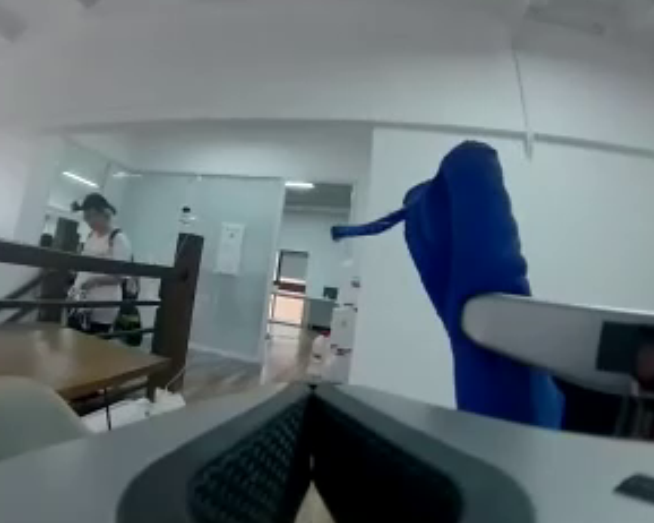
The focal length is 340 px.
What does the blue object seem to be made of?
It seems to be made of soft fabric.
Say which is more distant from the camera: the blue cloth near 465,279 or the spot at pixel 216,64.
the spot at pixel 216,64
distance the blue cloth near 465,279 and the spot at pixel 401,152
~2.13 meters
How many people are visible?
There is one person visible.
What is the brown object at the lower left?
It is a table.
Less than 4 meters from the camera: is that where the spot at pixel 376,195 is?
yes
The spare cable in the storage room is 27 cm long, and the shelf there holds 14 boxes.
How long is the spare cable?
The spare cable is 27 cm long.
